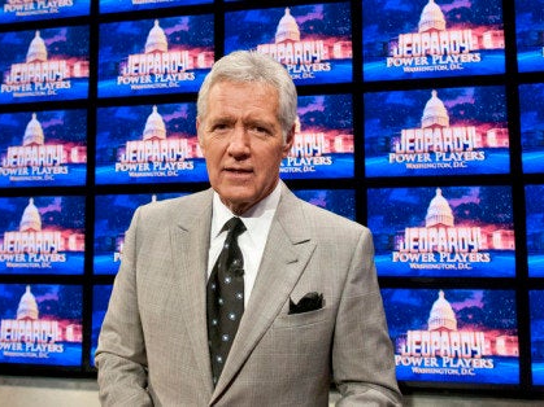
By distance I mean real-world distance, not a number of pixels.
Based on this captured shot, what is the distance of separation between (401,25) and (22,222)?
313cm

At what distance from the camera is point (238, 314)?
1.52 metres

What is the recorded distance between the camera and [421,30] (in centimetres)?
381

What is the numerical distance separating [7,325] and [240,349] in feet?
11.2

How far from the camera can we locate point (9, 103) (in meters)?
4.44

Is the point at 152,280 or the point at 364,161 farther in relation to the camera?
the point at 364,161

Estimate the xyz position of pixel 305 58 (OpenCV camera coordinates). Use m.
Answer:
(0.24, -1.01, 3.94)

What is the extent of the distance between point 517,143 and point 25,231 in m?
3.56

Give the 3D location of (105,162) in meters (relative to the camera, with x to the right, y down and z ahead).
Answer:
(-1.23, -0.30, 4.17)

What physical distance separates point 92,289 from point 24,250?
0.65 meters

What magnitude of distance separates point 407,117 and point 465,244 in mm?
915

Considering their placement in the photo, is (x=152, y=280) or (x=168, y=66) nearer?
(x=152, y=280)

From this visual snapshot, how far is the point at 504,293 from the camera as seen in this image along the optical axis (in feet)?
11.7

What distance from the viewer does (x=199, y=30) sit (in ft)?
13.6

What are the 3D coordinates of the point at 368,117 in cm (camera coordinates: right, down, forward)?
(65, -59, 384)

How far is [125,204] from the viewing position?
4.10 m

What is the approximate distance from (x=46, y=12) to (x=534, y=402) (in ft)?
14.7

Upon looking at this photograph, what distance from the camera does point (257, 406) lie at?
1440mm

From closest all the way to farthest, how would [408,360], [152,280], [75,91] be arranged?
[152,280] < [408,360] < [75,91]

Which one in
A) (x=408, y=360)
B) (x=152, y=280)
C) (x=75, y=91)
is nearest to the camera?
(x=152, y=280)

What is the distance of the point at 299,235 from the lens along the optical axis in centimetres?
159

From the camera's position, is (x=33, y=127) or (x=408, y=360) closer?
(x=408, y=360)

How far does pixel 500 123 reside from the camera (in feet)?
12.0
